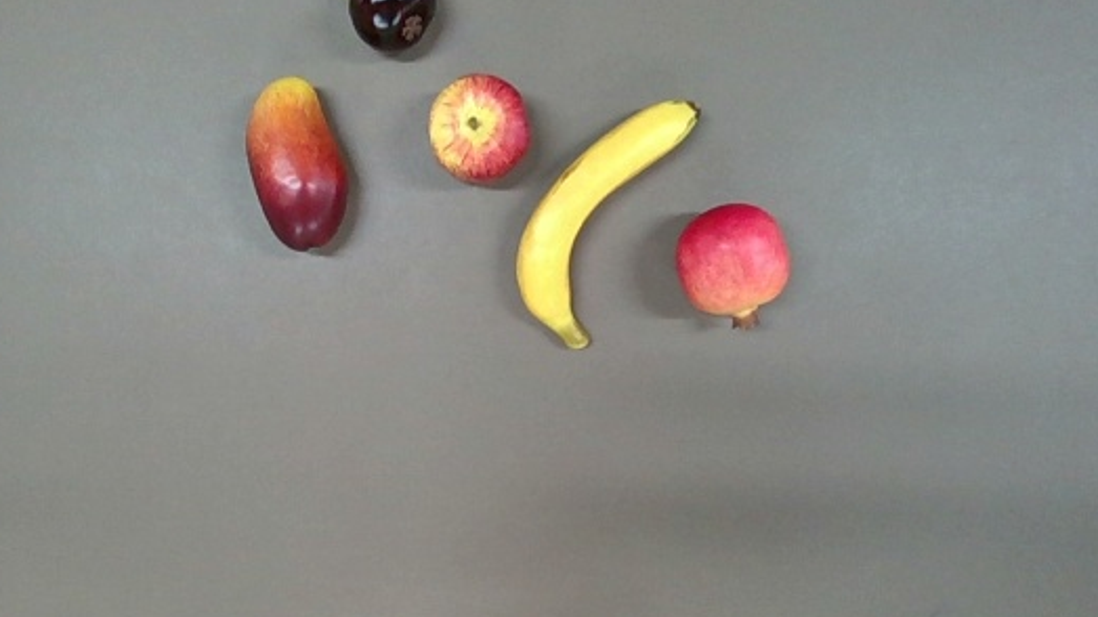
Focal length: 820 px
Input: Someone sees this photo reflected in a mirror. Which half, left or right, should they look at to find the pomegranate?
Output: left
Input: Putting the apple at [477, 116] and the pomegranate in a lunchbox without changing their sideways order in the image, on which side does the apple end up: right or left?
Output: left
Input: If the banana is to end up where the apple is now, must it go left or right in the camera view?
Output: left
